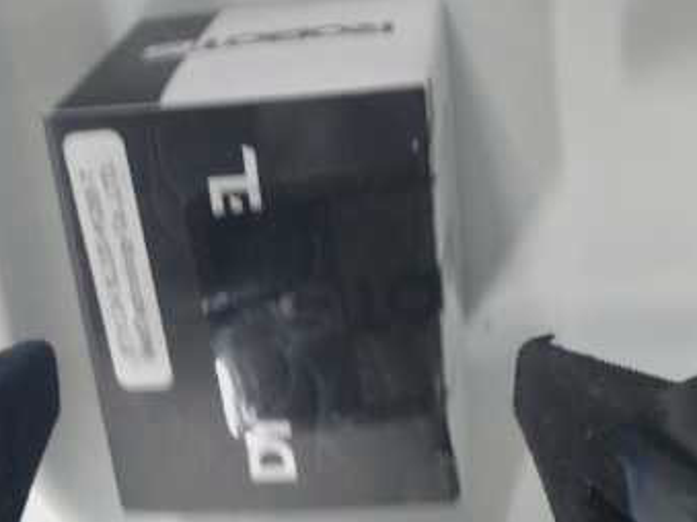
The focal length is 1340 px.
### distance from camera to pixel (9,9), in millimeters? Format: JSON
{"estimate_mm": 191}

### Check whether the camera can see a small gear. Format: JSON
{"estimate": false}

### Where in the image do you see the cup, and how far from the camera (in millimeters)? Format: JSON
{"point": null, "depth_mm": null}

